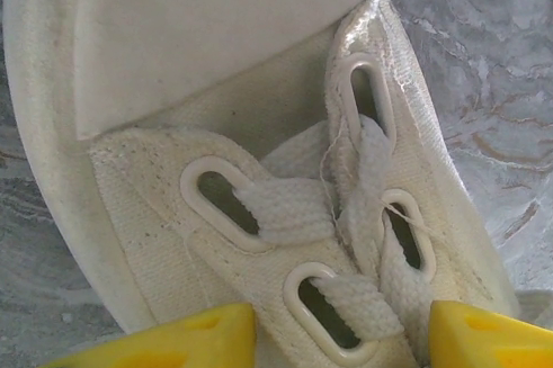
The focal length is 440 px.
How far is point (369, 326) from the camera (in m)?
0.090
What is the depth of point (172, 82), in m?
0.082
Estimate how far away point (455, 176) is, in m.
0.116
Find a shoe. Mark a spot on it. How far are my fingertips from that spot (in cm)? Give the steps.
Where the fingertips would meet: at (340, 326), depth ≈ 9.3 cm
Shoe: at (228, 117), depth ≈ 9.0 cm
Ahead = object depth − fingertip depth = 9.0 − 9.3 = -0.3 cm
Right of the fingertips ≈ -2.3 cm
Down from the fingertips ≈ -4.4 cm
Total distance = √(ahead² + right² + down²) = √((-0.3)² + (-2.3)² + (-4.4)²) = 5.0 cm
